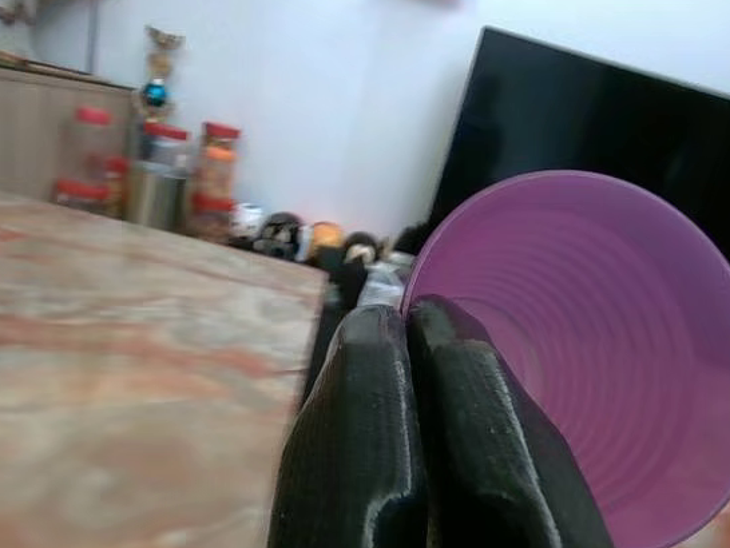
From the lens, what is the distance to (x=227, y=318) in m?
0.578

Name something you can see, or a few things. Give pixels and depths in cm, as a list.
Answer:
- cup (611, 366): 14.0 cm

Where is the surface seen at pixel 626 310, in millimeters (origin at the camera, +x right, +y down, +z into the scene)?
(66, 9, 136)

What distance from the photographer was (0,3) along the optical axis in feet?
3.909

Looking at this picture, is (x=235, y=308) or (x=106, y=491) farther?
(x=235, y=308)

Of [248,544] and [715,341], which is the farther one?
[248,544]

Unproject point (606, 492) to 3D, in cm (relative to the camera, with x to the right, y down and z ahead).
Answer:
(5.4, 5.0, 12.0)

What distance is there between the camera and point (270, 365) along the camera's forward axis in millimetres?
496

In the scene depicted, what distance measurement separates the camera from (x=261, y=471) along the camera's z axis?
34.9cm

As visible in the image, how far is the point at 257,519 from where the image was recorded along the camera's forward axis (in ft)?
1.003

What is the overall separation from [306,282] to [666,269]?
710 mm

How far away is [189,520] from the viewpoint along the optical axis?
0.956ft

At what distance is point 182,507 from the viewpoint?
0.984ft

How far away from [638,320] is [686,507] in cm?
4.5

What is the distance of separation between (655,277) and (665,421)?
0.110 feet

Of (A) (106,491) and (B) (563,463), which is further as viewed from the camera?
(A) (106,491)

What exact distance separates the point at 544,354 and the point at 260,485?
243 mm

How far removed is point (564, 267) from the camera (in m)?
0.141
